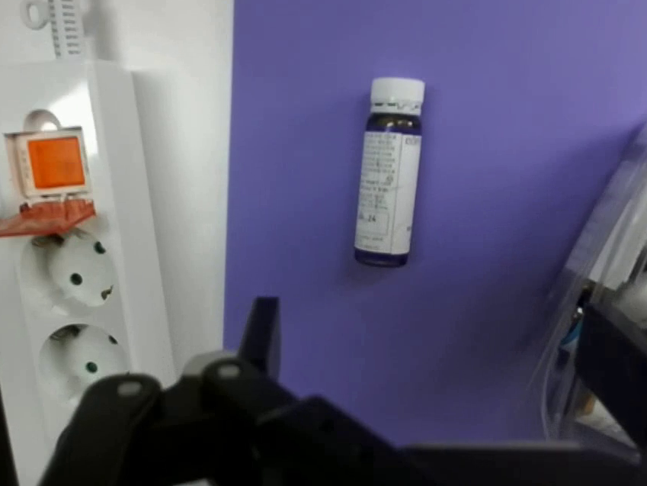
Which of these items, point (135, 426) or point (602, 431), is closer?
point (135, 426)

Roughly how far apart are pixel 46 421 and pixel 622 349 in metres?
0.228

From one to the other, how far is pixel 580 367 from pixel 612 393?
0.018 meters

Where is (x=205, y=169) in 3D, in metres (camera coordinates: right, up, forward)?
(-0.054, 0.033, 0.258)

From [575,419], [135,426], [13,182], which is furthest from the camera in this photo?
[575,419]

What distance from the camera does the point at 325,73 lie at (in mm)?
246

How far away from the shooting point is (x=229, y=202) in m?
0.258

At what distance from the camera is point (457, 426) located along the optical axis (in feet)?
0.877

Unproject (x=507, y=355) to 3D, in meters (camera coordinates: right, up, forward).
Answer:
(0.086, -0.053, 0.260)

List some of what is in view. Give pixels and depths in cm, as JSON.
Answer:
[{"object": "small dark bottle", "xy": [387, 185], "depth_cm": 22.8}]

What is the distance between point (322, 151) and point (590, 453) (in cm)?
18.0

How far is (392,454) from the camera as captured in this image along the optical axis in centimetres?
8.5

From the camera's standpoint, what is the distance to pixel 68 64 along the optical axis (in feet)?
0.710

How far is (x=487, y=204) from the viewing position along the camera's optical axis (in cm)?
24.9

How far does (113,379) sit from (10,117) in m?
0.160

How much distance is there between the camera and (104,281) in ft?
0.792

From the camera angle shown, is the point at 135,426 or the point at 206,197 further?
the point at 206,197

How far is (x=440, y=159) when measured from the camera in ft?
0.813
